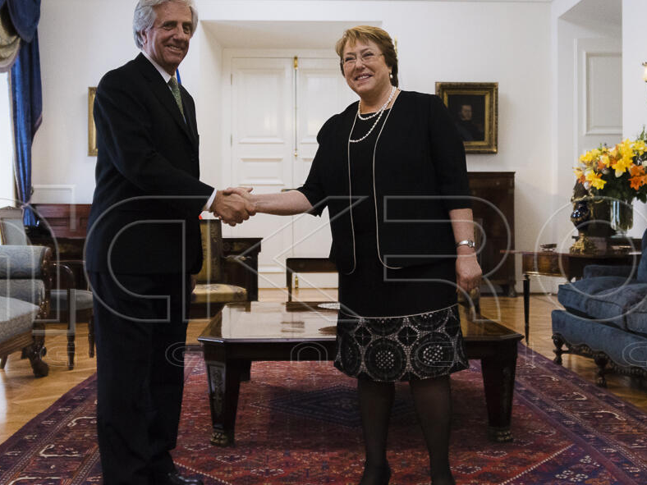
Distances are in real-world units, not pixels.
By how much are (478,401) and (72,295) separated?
2.44 meters

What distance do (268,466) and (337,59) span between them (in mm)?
6760

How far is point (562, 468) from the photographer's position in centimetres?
235

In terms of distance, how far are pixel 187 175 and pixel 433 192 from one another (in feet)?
2.26

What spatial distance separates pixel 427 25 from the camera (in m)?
7.67

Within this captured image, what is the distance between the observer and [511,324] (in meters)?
5.54

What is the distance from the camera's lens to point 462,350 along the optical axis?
6.32 ft

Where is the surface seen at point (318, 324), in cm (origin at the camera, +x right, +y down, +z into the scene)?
(-2, 36, 300)

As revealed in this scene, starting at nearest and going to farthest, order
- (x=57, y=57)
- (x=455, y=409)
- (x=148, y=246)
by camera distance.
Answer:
1. (x=148, y=246)
2. (x=455, y=409)
3. (x=57, y=57)

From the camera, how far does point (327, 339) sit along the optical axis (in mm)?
2641

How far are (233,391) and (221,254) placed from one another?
8.67ft

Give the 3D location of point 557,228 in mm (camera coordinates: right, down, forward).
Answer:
(2594, -153, 7774)

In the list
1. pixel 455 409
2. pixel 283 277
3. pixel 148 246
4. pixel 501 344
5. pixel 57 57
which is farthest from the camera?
pixel 283 277

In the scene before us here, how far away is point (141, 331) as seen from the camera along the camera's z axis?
1.89m

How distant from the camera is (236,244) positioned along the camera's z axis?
5392 mm

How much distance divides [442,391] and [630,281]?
8.67ft

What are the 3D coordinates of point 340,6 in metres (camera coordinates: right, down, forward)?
(0.18, -2.57, 7.56)

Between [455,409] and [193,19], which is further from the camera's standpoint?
[455,409]

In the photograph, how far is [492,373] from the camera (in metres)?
2.70

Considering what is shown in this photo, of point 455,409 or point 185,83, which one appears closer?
point 455,409

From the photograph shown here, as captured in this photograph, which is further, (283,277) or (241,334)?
(283,277)

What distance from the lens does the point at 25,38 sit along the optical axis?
21.5ft

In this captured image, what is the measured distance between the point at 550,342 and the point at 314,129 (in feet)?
14.7
